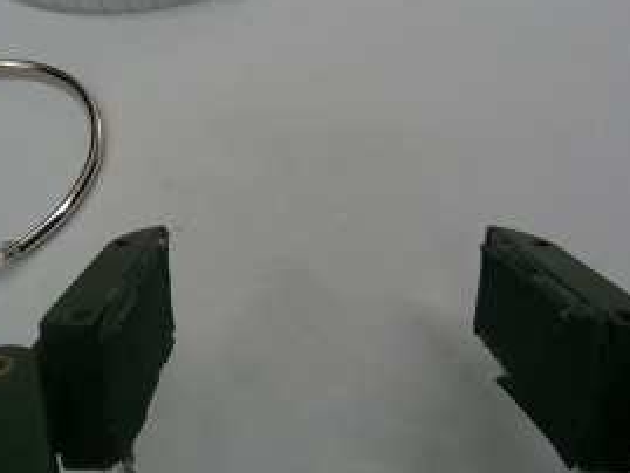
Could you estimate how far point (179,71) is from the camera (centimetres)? The depth is 16.7 centimetres.
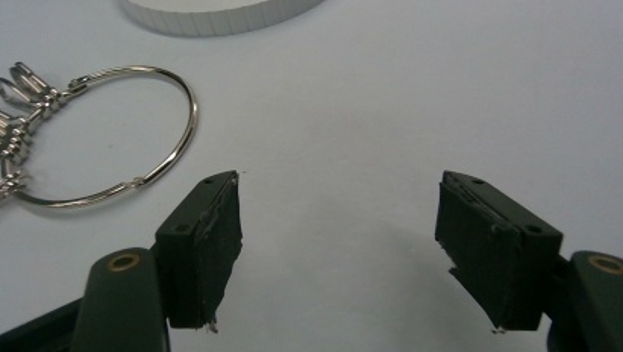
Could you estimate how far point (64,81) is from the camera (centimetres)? The depth is 18.5 centimetres.
